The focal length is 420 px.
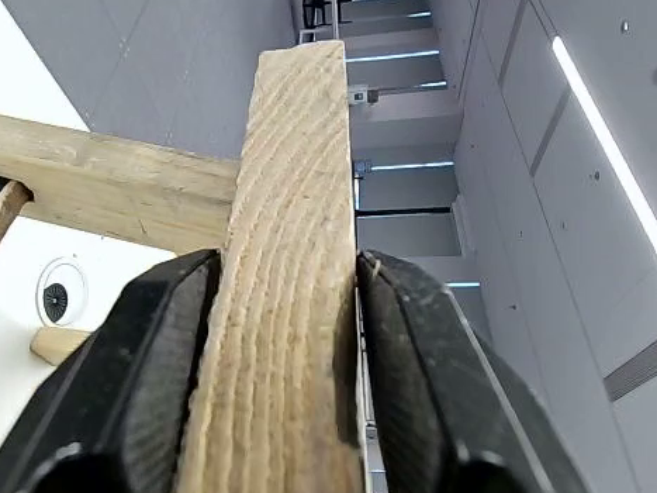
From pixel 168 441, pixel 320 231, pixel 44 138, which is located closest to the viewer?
pixel 168 441

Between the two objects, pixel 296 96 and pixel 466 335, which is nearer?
pixel 466 335

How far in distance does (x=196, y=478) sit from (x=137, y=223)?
96 mm

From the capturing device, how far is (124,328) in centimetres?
6.1

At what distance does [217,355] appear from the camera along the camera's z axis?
76 millimetres

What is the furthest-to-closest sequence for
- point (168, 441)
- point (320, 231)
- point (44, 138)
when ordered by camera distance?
point (44, 138)
point (320, 231)
point (168, 441)

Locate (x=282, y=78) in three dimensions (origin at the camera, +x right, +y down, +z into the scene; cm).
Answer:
(-1.4, -5.1, 12.7)

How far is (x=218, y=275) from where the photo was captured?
0.09 metres

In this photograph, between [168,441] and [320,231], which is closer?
[168,441]

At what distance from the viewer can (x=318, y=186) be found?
10.3cm

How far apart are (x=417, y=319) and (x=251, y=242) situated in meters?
0.04

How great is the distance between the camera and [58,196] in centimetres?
13.6

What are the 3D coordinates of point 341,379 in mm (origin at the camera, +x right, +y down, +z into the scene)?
(2, 23, 75)

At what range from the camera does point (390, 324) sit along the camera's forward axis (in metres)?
0.07

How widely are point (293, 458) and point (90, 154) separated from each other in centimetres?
11.0

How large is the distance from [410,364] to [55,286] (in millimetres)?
341

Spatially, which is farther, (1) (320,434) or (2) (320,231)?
(2) (320,231)

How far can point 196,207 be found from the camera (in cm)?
12.4

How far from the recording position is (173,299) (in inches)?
2.62

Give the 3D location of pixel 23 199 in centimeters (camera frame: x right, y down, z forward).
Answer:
(-10.3, -1.6, 13.8)

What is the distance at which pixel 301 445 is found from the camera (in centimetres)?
6.8

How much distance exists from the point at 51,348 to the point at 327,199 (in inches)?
11.75
